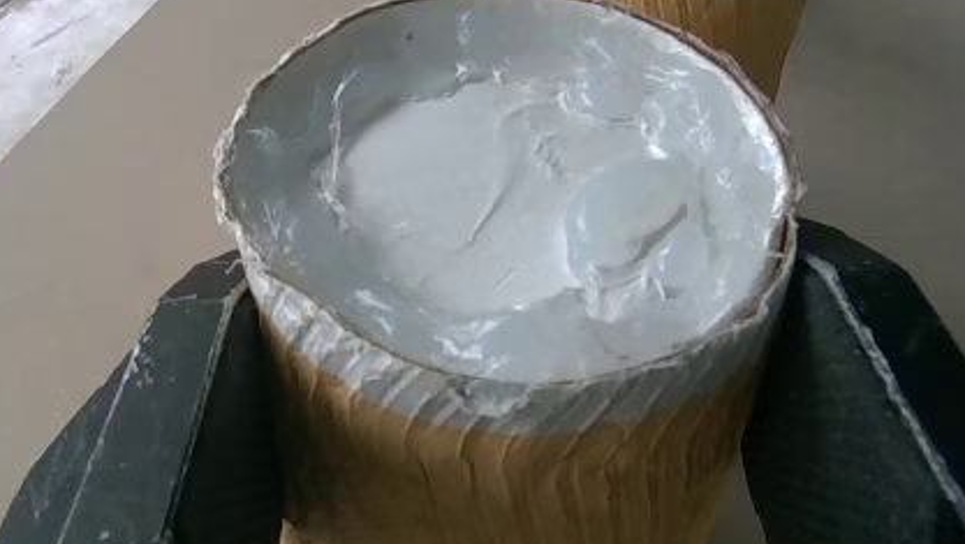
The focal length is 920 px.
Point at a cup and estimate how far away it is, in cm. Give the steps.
Location: (507, 204)
Opposite edges: (283, 375), (755, 375)
Span in pixels = 755 - 283 = 472 px
Real span ≈ 4.1 cm
Depth = focal length × real span / span in pixels = 920 × 4.1 / 472 = 8.0 cm
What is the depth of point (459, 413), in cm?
6.9
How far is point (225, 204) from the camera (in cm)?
8.3
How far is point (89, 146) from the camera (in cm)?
20.7
